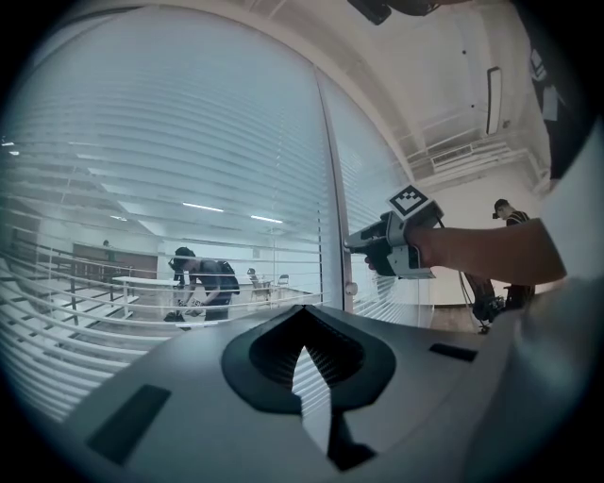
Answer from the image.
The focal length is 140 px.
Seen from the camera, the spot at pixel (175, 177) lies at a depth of 15 centimeters.
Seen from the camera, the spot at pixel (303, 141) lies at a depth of 33 centimeters.
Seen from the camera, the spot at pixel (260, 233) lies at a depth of 23 centimeters.
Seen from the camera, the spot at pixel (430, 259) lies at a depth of 17 centimeters.
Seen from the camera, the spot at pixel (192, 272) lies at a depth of 16 centimeters.
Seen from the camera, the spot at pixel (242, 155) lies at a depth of 22 centimeters.
